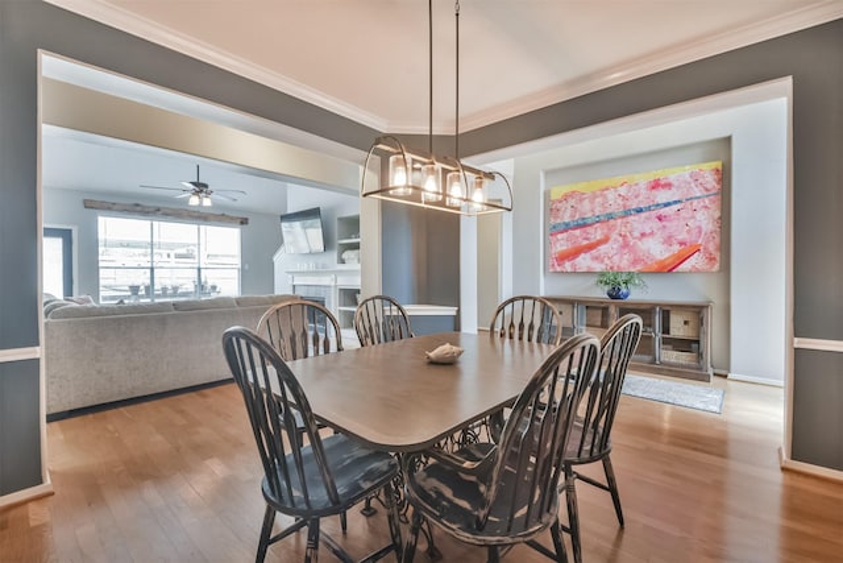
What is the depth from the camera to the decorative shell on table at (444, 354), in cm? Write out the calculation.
Opposite edges: (426, 353), (463, 353)
True span across the view ≈ 17.2 cm
Apparent span = 463 − 426 = 37 px
Focal length ≈ 380 px
Distance = focal length × true span / apparent span = 380 × 17.2 / 37 = 176.6 cm
